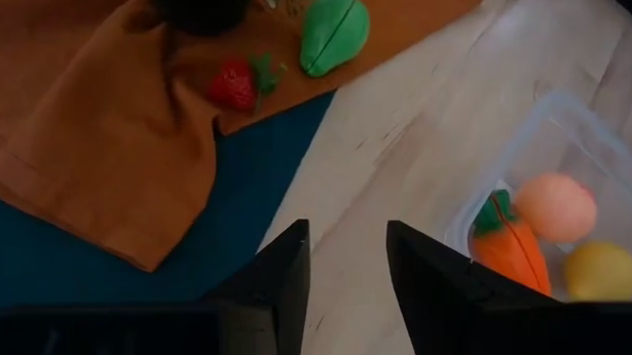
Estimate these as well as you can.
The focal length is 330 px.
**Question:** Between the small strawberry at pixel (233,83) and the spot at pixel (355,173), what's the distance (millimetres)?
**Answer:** 104 millimetres

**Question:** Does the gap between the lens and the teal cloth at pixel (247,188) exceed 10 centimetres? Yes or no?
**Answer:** Yes

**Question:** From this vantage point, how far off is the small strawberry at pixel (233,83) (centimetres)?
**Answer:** 21.0 centimetres

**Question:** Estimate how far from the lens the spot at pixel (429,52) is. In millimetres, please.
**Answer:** 306 millimetres

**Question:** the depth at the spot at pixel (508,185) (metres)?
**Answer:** 0.282 metres

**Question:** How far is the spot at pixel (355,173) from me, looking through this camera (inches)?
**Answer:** 9.6 inches

